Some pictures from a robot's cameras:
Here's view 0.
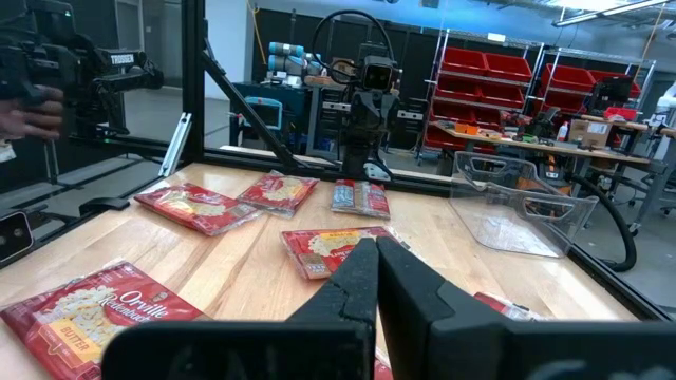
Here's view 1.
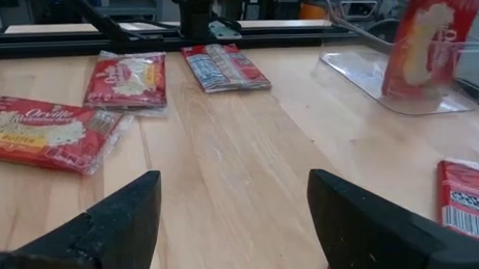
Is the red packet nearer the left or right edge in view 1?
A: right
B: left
A
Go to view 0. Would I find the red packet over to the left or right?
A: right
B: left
B
